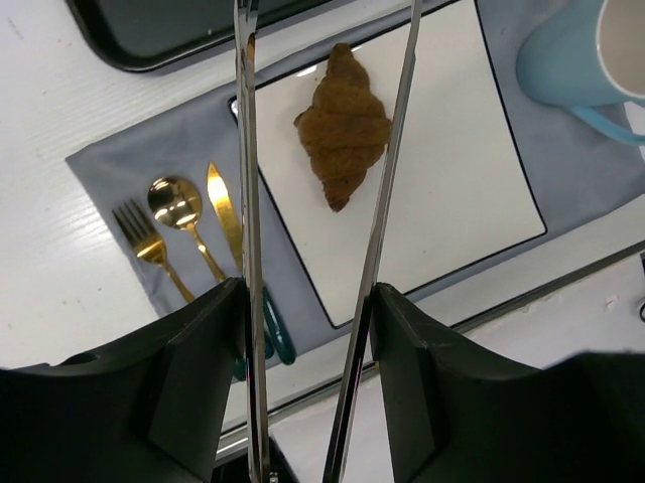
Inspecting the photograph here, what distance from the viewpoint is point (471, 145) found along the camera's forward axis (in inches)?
13.47

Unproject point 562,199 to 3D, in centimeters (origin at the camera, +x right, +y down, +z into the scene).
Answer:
(22.7, -4.3, 37.1)

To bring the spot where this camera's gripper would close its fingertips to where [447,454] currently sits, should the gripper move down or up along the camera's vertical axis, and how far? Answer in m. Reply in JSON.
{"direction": "down", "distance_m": 0.018}

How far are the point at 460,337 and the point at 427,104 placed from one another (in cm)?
28.4

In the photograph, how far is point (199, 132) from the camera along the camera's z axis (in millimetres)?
319

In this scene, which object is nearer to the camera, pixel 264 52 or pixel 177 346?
pixel 177 346

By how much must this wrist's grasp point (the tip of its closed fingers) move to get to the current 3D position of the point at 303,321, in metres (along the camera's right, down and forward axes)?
(-0.011, 0.055, 0.220)

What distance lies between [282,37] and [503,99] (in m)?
0.192

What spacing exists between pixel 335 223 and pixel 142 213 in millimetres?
161

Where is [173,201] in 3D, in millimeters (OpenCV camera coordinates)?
(-123, -36, 327)

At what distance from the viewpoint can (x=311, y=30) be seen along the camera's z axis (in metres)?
0.319

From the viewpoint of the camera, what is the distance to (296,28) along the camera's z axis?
31.8 cm

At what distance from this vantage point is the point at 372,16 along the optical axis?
0.322m

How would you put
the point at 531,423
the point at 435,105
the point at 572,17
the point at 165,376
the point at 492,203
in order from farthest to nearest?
the point at 492,203, the point at 435,105, the point at 572,17, the point at 165,376, the point at 531,423

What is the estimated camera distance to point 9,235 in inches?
12.88

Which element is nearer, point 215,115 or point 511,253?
point 215,115

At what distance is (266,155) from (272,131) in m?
0.020

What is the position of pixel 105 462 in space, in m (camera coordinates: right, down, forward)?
(-0.035, 0.035, 0.063)

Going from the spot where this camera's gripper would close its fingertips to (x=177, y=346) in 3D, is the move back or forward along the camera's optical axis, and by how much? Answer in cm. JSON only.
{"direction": "back", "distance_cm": 6.4}

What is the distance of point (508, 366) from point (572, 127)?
1.216ft

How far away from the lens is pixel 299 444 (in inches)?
15.68

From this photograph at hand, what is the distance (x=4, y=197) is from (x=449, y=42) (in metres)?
0.385

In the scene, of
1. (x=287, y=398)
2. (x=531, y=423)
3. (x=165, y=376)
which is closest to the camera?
(x=531, y=423)

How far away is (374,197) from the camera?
13.62 inches

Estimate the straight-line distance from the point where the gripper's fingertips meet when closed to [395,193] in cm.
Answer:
22.0

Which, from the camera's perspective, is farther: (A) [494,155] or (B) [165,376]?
(A) [494,155]

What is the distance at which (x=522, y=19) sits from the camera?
0.332 metres
